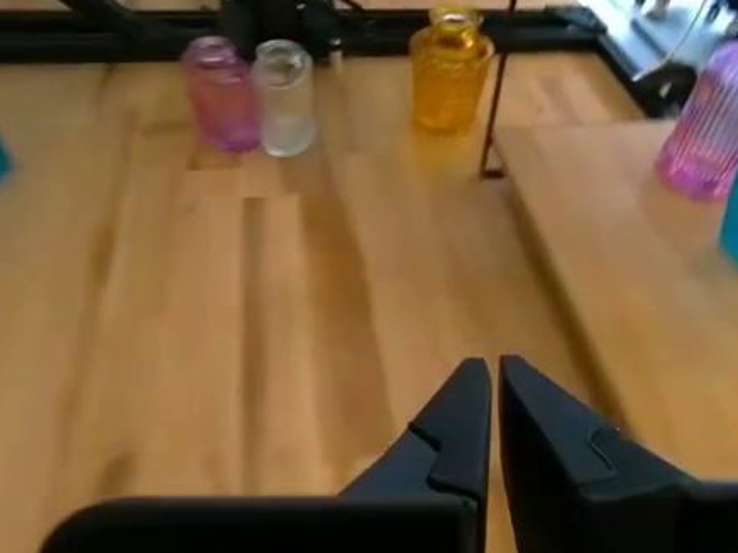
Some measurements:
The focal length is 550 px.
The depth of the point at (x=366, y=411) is 33.2 cm.
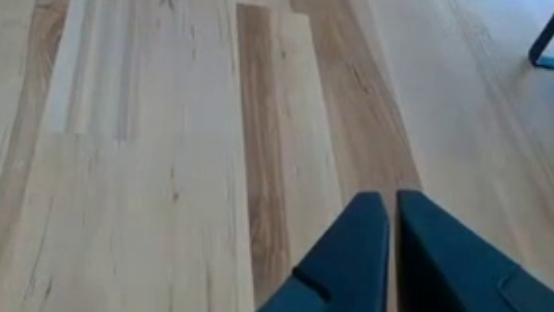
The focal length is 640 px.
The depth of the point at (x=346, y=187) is 30.1 cm.
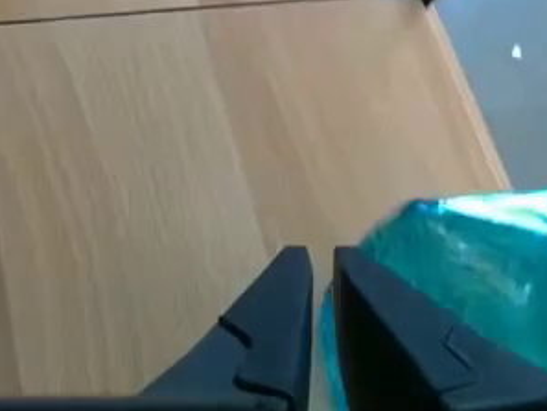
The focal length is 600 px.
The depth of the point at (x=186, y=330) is 19.8 cm.
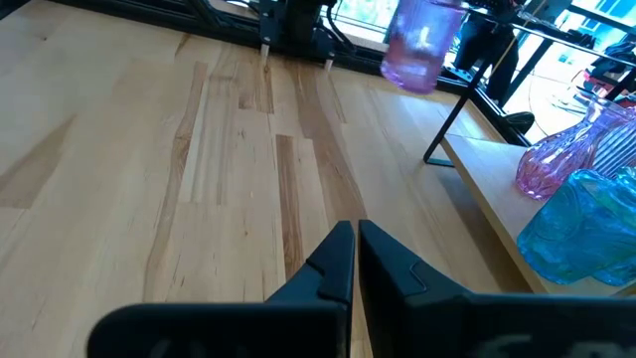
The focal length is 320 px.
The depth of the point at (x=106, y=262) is 21.8 cm.
